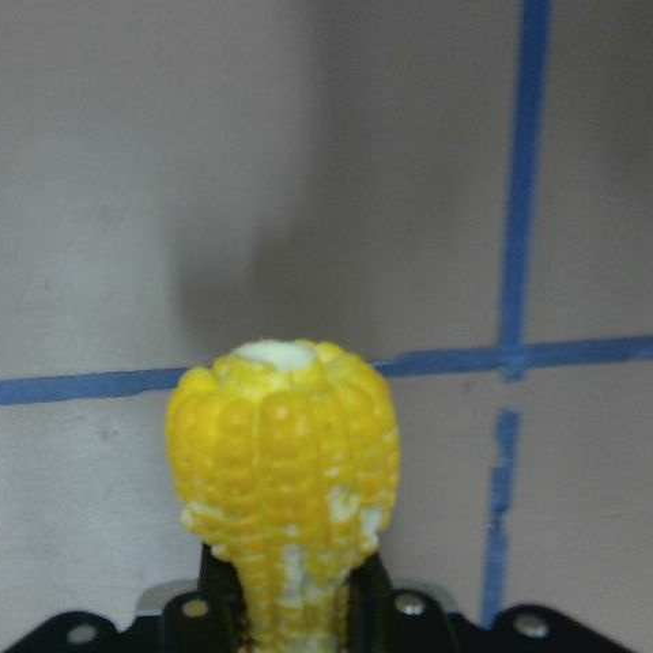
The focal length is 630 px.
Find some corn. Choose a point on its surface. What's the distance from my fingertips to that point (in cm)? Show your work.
Where the fingertips would meet: pixel (282, 555), depth ~ 16.0 cm
Corn: pixel (282, 434), depth ~ 11.9 cm
Ahead = object depth - fingertip depth = 11.9 - 16.0 = -4.1 cm
Right of the fingertips ~ -0.3 cm
Down from the fingertips ~ -3.8 cm
Distance = sqrt(ahead**2 + right**2 + down**2) = sqrt((-4.1)**2 + (-0.3)**2 + (-3.8)**2) = 5.6 cm
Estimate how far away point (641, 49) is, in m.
0.212
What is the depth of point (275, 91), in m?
0.212
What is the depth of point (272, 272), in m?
0.230
